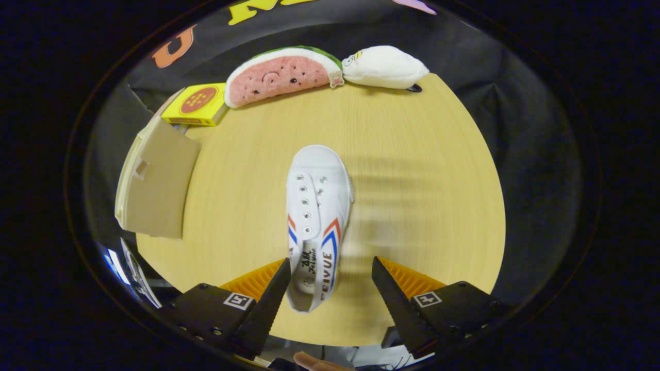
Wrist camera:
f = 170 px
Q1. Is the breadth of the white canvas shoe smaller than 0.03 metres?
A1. no

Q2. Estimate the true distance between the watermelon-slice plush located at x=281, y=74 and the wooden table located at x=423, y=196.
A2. I'd say 0.38 metres.

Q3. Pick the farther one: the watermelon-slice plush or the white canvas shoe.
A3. The watermelon-slice plush is farther.

